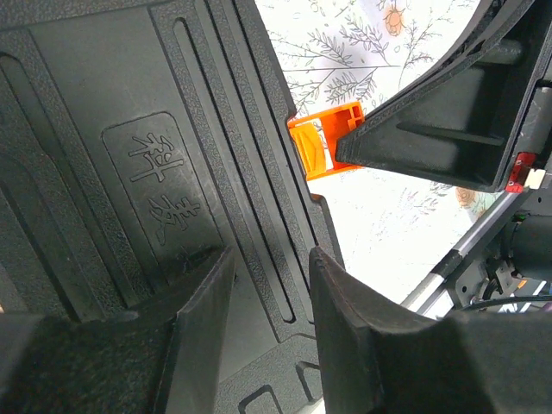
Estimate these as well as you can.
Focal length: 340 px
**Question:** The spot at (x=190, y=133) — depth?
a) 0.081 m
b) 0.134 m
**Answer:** b

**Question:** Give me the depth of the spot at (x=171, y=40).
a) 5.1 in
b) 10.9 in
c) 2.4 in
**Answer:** a

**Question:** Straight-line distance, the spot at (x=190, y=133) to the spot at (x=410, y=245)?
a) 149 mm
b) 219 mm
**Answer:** b

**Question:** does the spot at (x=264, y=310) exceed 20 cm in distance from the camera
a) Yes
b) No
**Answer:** b

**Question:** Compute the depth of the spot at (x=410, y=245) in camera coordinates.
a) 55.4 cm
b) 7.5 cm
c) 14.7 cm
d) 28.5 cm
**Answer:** d

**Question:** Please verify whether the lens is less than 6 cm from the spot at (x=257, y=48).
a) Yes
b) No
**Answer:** b

